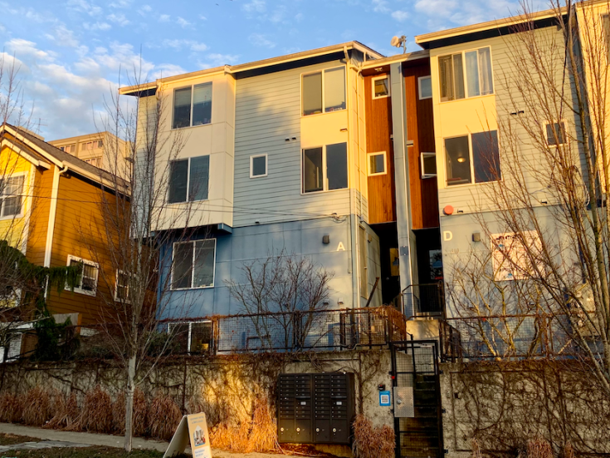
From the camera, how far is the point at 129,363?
38.7 feet

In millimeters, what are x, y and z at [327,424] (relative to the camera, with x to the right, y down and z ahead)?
(446, 3922, 12648)

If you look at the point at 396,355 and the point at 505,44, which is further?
the point at 505,44

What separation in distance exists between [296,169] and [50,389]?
31.8 ft

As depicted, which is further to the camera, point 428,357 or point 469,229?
point 469,229

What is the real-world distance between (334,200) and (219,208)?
370 cm

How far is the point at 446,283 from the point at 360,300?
2793mm

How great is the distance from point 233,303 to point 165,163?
5.08 meters

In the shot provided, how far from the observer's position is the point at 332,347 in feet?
47.1

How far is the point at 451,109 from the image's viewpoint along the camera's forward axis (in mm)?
19046

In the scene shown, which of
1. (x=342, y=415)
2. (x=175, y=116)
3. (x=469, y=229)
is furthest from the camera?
(x=175, y=116)

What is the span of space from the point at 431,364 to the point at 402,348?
1388mm

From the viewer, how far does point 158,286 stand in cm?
1348

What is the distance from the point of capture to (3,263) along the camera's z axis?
15.4 meters

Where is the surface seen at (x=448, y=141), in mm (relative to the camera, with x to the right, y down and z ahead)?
(4319, -2629, 18830)

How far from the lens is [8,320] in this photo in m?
17.6

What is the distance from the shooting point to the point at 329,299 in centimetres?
1823

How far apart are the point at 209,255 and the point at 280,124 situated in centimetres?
496

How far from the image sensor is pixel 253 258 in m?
19.6

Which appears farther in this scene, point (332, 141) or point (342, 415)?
point (332, 141)

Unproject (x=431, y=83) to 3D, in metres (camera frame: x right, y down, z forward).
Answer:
(4.00, -4.58, 19.64)

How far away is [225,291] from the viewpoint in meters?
19.6

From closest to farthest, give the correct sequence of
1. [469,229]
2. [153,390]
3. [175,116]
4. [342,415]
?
[342,415] < [153,390] < [469,229] < [175,116]
